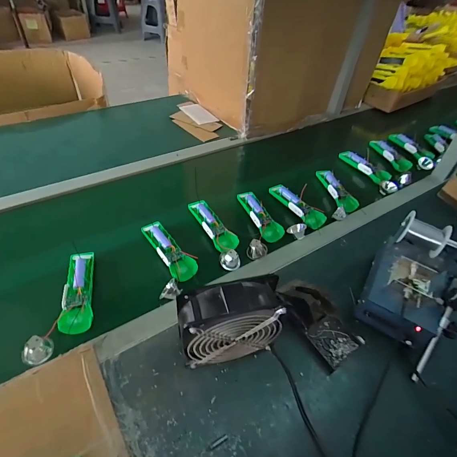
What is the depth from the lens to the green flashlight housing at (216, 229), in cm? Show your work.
Opposite edges: (191, 203), (234, 249)
True span parallel to the image plane ≈ 14.3 cm
Apparent span = √((234 − 191)² + (249 − 203)²) = 63 px
Focal length ≈ 300 px
Depth = focal length × true span / apparent span = 300 × 14.3 / 63 = 68.1 cm
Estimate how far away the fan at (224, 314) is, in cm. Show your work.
Opposite edges: (178, 330), (285, 311)
True span parallel to the image plane ≈ 16.2 cm
Apparent span = √((285 − 178)² + (330 − 311)²) = 109 px
Depth = focal length × true span / apparent span = 300 × 16.2 / 109 = 44.6 cm
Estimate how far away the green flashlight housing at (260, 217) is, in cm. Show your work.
Opposite edges: (238, 194), (279, 240)
True span parallel to the image plane ≈ 14.3 cm
Apparent span = √((279 − 238)² + (240 − 194)²) = 62 px
Depth = focal length × true span / apparent span = 300 × 14.3 / 62 = 69.2 cm
